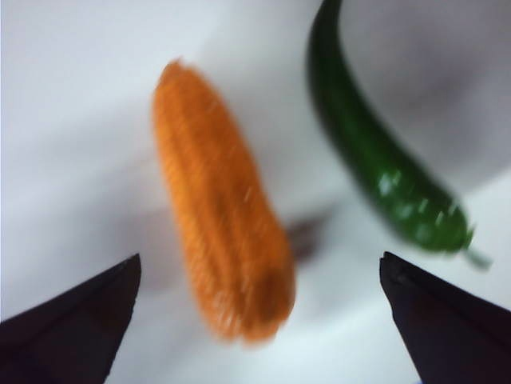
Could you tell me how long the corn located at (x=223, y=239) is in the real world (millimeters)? 131 millimetres
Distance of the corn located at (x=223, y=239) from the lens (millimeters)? 151 millimetres
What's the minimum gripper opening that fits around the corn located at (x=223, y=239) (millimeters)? 42 millimetres
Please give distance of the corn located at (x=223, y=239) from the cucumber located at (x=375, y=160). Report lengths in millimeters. 88 millimetres
